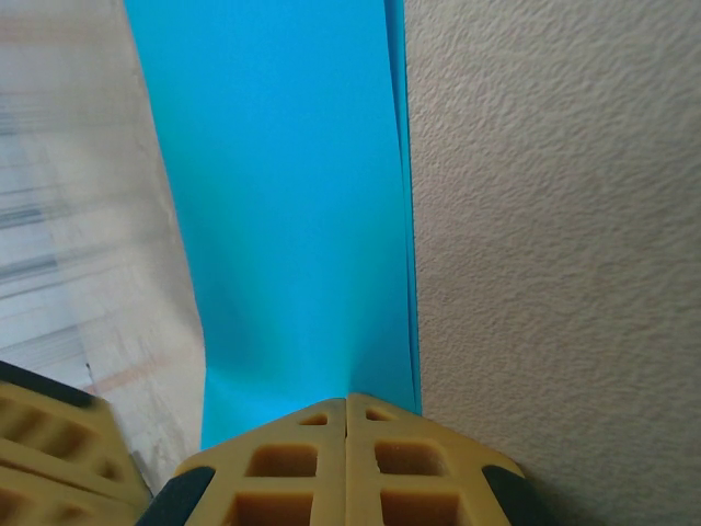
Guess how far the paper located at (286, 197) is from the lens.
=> The paper located at (286, 197) sits about 3.5 in away.
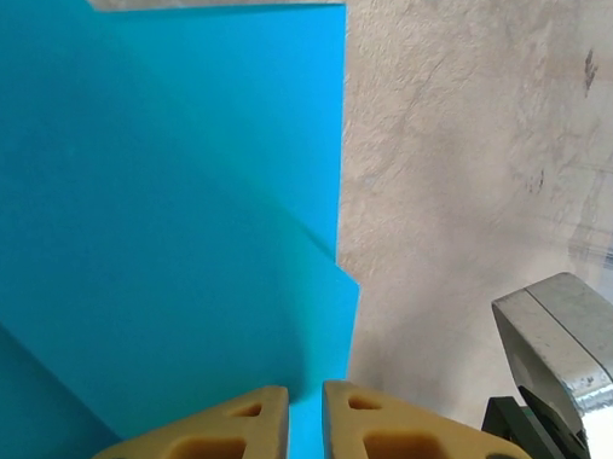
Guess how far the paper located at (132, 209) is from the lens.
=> The paper located at (132, 209) sits about 2.5 in away.
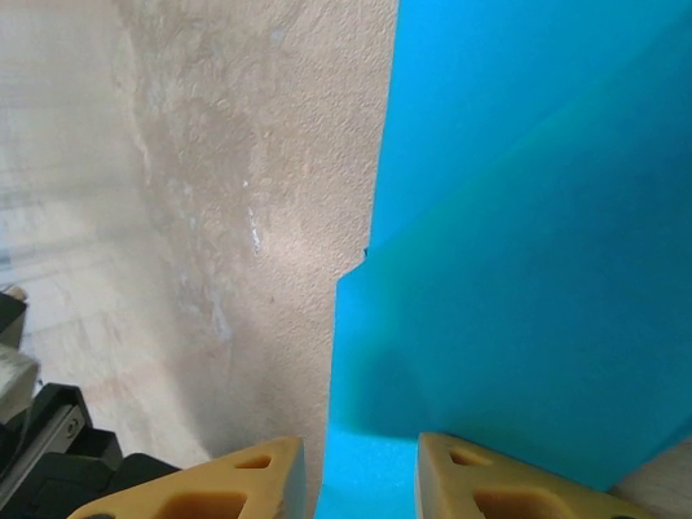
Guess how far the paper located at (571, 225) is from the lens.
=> The paper located at (571, 225) sits about 2.4 in away.
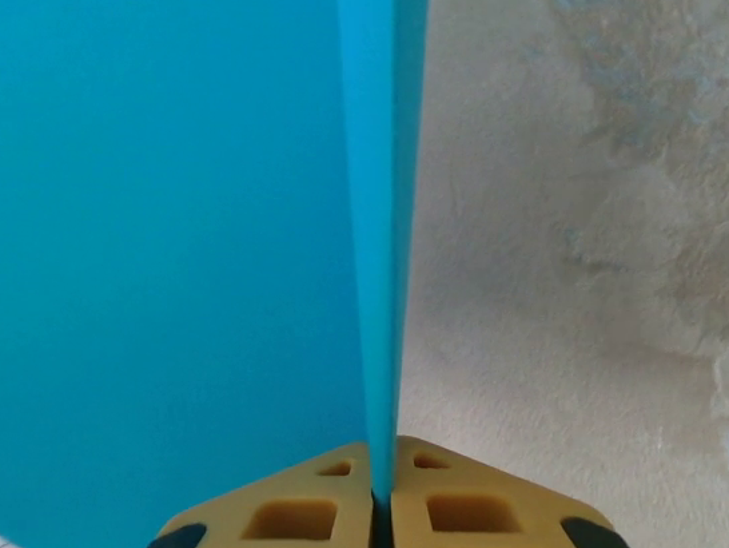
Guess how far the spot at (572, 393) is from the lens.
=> The spot at (572, 393) sits about 4.6 in away.
